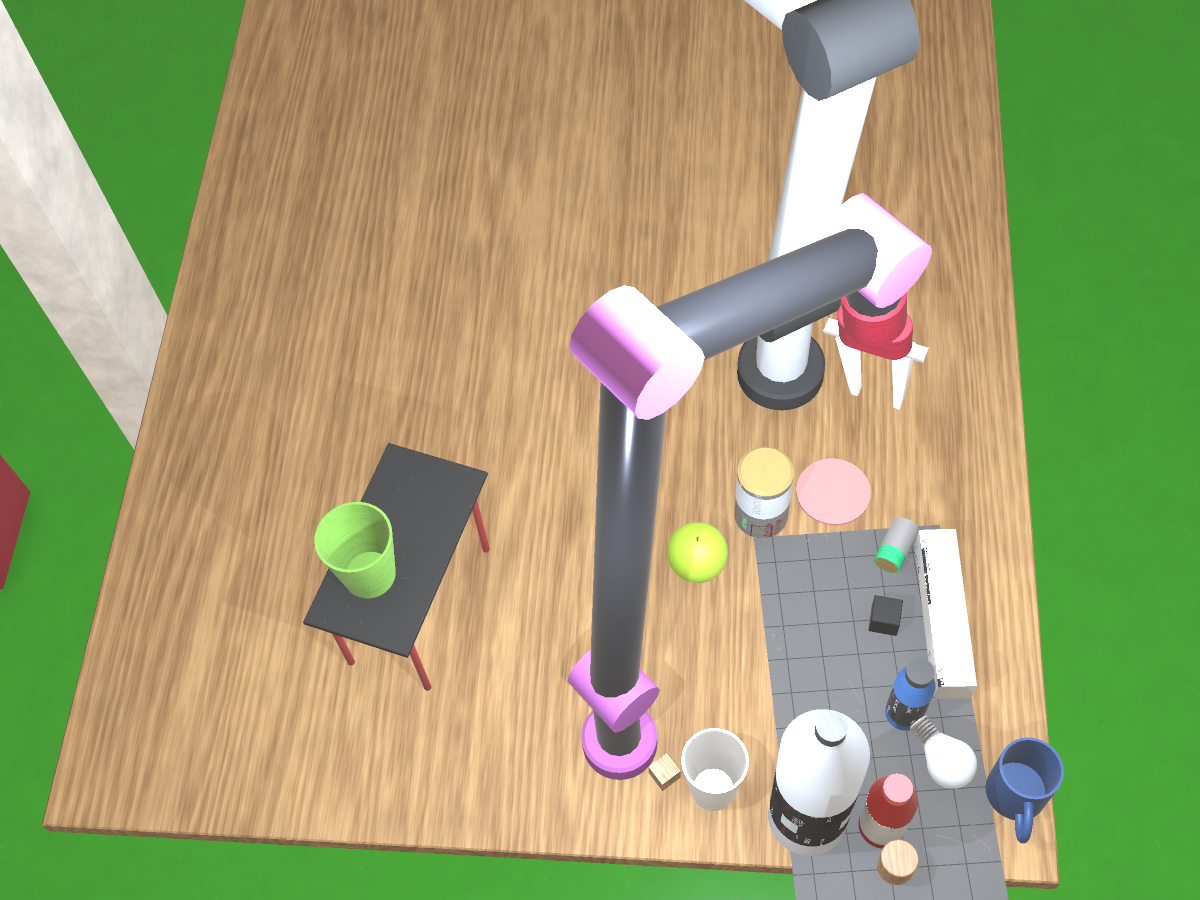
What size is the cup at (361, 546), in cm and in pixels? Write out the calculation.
Real span ≈ 10.2 cm
Edge pixels: (330, 512), (393, 581)
Span in pixels = √((393 - 330)² + (581 - 512)²) = 93 px
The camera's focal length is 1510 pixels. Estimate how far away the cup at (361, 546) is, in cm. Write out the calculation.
Depth = focal length · real span / span in pixels = 1510 · 10.2 / 93 = 165.6 cm
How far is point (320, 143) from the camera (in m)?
2.202
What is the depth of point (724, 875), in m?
2.495
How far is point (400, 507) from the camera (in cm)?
171.5
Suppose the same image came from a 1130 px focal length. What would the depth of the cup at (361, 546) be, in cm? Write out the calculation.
Depth = focal length · real span / span in pixels = 1130 · 10.2 / 93 = 123.9 cm
